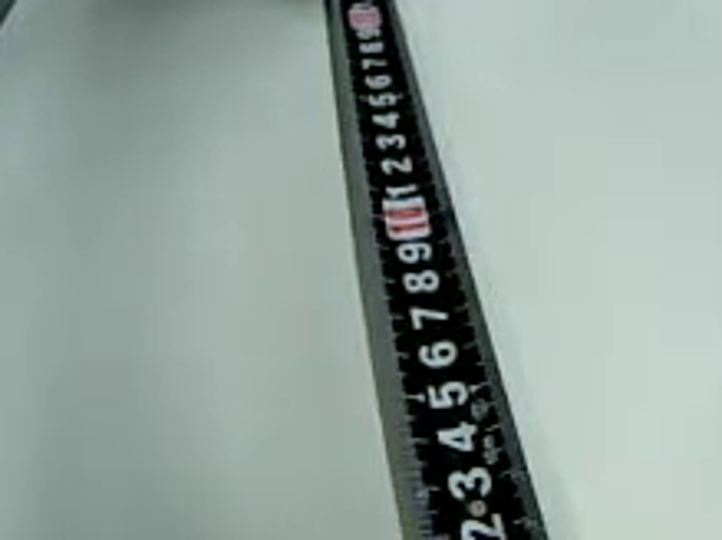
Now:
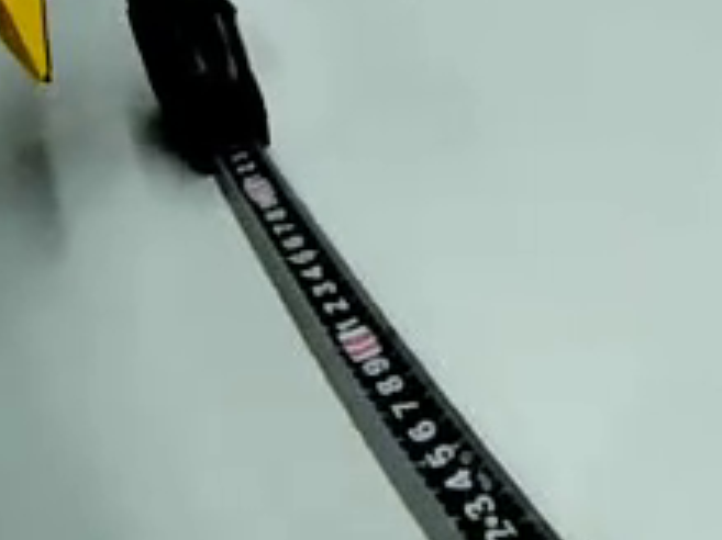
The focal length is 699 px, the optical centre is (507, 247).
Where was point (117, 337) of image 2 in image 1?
[158, 150]
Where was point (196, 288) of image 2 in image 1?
[261, 116]
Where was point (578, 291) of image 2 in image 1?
[706, 238]
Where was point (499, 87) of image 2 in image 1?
out of view
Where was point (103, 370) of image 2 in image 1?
[131, 182]
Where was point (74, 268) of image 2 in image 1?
[149, 70]
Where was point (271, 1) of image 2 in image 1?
out of view
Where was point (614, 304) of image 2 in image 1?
out of view
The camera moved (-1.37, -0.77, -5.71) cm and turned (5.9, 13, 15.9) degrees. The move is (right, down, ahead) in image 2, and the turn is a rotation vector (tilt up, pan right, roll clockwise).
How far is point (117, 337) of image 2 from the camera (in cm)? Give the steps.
Match in image 1: (158, 150)
Lens distortion: too large to triangulate
Depth by eye ~ 24.0 cm
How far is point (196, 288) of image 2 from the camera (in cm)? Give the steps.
Match in image 1: (261, 116)
Lens distortion: too large to triangulate
Depth by eye ~ 25.5 cm
